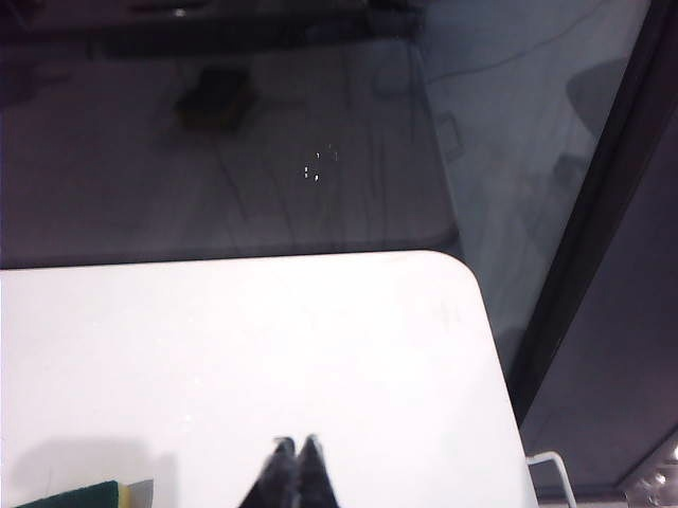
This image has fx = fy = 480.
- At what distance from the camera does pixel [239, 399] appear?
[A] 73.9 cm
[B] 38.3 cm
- B
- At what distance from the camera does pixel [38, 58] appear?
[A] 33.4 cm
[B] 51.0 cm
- A
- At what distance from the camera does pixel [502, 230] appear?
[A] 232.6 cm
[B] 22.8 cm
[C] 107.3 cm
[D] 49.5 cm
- D
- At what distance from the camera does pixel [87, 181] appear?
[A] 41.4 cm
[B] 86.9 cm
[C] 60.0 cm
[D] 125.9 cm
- A
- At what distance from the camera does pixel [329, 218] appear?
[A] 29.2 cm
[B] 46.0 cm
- B
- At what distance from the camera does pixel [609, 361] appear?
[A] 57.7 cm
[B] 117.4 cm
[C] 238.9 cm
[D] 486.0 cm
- A
